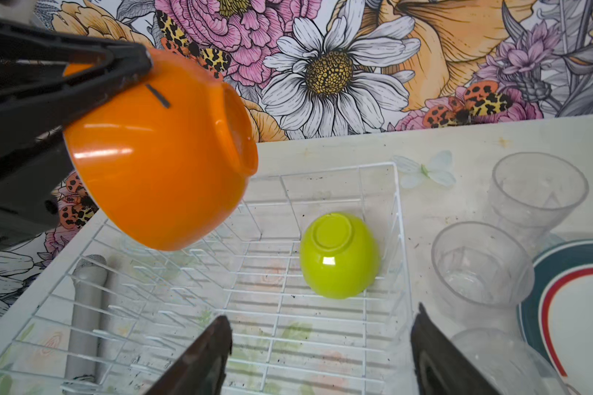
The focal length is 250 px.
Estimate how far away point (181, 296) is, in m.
0.393
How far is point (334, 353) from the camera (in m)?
0.295
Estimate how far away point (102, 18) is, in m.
0.514
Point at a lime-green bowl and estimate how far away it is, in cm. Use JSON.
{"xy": [340, 259], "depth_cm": 28.8}
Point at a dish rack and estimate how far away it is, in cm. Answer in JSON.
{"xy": [316, 345], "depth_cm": 30.6}
